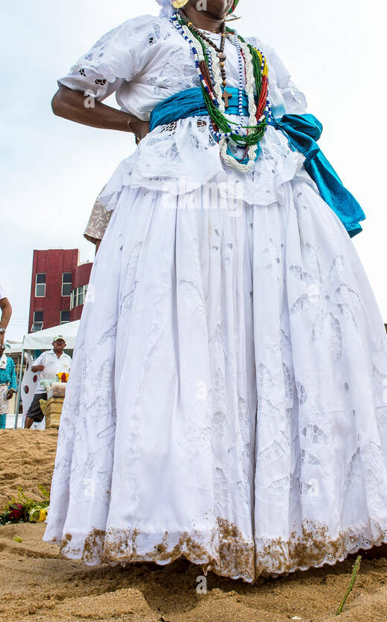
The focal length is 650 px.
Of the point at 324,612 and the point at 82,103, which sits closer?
the point at 324,612

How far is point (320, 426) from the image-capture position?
2077 mm

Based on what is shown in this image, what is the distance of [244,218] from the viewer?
7.64ft

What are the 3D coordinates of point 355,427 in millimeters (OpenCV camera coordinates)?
(516, 364, 2131)

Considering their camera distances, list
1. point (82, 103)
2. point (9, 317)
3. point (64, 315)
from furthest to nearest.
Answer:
point (64, 315) → point (9, 317) → point (82, 103)

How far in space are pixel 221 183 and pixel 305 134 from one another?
19.5 inches

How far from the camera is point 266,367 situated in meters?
2.13

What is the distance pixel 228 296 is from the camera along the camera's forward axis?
2212mm

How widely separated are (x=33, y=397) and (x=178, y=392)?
8.91 meters

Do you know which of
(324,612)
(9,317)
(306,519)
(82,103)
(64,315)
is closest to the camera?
(324,612)

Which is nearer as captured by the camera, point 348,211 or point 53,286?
point 348,211

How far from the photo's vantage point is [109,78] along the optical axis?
2.49 m

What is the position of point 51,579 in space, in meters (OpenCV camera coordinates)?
(-0.44, 0.83, 2.15)

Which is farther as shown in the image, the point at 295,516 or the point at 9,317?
the point at 9,317

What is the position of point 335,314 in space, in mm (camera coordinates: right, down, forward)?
(487, 8, 2243)

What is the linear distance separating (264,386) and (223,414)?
16cm

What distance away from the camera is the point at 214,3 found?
2689mm

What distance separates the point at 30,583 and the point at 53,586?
4.9 inches

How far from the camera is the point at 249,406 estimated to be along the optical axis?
84.8 inches

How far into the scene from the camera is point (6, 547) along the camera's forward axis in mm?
2640

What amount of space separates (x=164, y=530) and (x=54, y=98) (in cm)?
168

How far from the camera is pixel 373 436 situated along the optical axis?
2.09 metres

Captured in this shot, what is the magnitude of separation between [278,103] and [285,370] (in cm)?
125
